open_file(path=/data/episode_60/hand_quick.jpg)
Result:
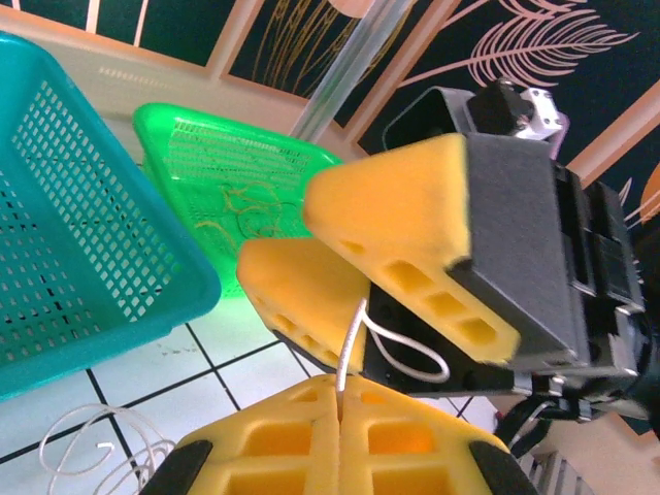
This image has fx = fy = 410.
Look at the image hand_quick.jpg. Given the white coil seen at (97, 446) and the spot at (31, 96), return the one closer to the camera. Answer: The white coil seen at (97, 446)
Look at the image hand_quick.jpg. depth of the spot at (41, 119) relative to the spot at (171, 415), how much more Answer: Roughly 6.1 centimetres
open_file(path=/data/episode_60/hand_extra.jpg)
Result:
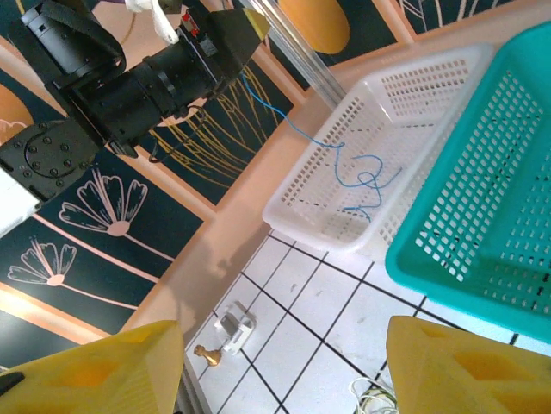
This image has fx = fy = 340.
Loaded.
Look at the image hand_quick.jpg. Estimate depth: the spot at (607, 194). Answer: Roughly 12.9 centimetres
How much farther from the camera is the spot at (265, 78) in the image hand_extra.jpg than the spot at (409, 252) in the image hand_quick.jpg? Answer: 69.2 centimetres
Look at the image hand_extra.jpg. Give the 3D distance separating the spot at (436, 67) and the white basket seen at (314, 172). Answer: Roughly 25.4 centimetres
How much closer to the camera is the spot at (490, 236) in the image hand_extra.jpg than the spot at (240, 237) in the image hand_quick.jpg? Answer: 16.9 centimetres
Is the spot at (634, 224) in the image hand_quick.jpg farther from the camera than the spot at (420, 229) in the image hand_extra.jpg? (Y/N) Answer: Y
